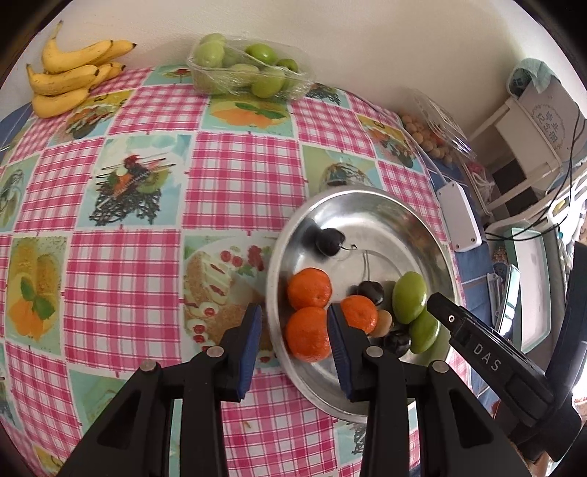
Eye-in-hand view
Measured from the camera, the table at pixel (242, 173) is 21.7 cm away.
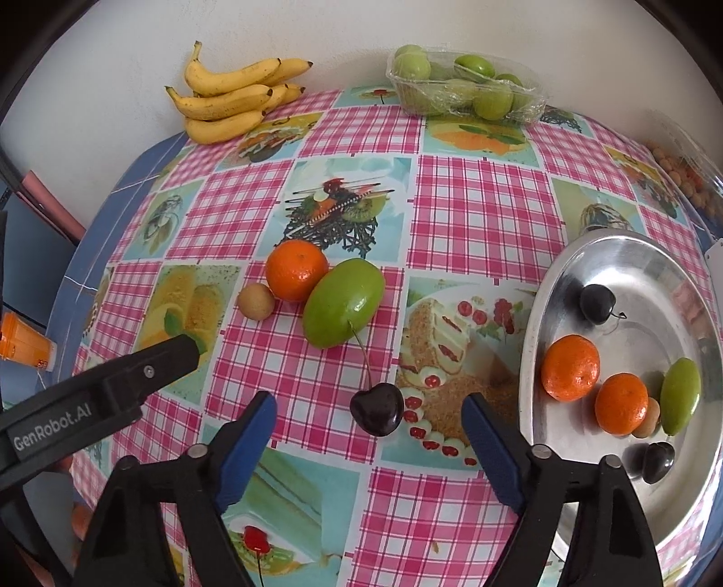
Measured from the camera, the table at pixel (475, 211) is 18.7 cm away.
